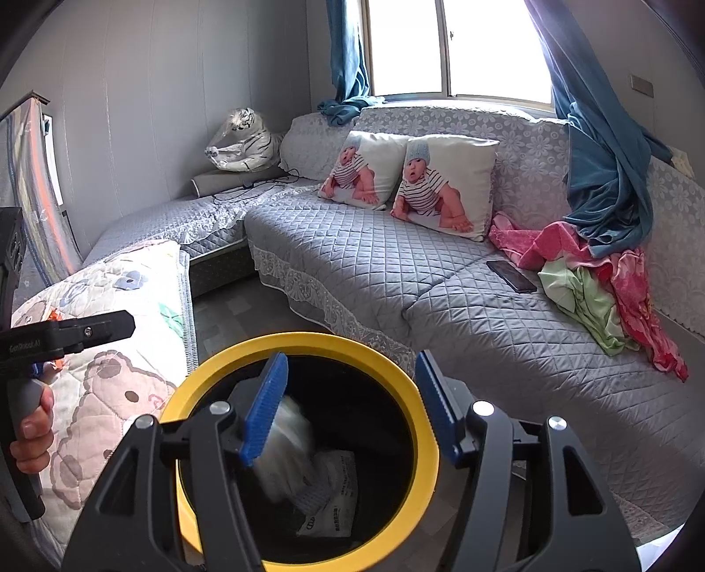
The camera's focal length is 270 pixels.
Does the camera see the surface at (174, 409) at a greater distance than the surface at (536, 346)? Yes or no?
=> no
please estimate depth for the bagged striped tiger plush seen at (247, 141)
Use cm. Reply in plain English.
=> The image puts the bagged striped tiger plush seen at (247, 141) at a depth of 169.1 centimetres.
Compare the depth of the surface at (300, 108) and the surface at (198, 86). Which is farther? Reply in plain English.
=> Comparing the surface at (198, 86) and the surface at (300, 108), the more distant object is the surface at (300, 108).
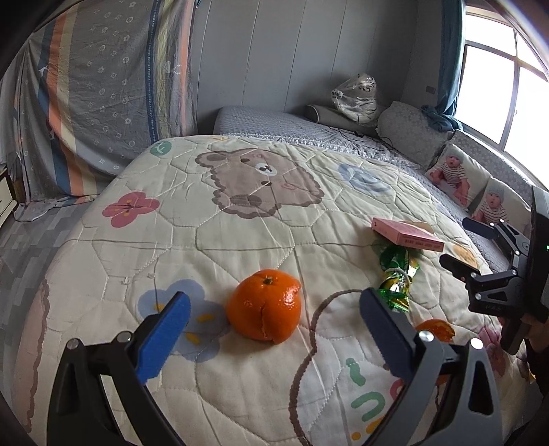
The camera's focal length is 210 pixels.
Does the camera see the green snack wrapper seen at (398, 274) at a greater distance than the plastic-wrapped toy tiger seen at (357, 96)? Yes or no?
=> no
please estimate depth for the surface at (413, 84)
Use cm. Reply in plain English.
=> The image puts the surface at (413, 84) at a depth of 154.4 centimetres.
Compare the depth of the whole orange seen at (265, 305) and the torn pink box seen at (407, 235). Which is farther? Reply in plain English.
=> Comparing the torn pink box seen at (407, 235) and the whole orange seen at (265, 305), the more distant object is the torn pink box.
